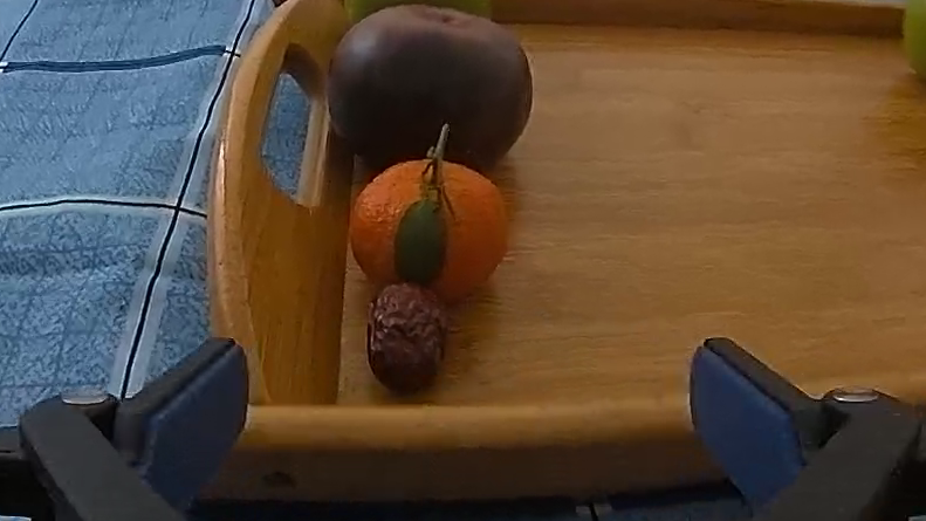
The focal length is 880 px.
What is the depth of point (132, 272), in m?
0.225
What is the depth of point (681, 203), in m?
0.269
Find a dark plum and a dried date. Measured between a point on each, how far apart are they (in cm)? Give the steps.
Dark plum: at (430, 98), depth ≈ 25.3 cm
Dried date: at (406, 335), depth ≈ 19.0 cm
Gap in the image plane ≈ 5.5 cm
Depth gap = 25.3 - 19.0 = 6.3 cm
Distance = sqrt(gap in the image plane^2 + depth gap^2) = sqrt(5.5^2 + 6.3^2) = 8.4 cm
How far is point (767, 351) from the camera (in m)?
0.213
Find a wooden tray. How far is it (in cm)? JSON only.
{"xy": [726, 245], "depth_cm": 25.1}
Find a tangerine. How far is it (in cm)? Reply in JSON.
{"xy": [430, 225], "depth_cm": 20.7}
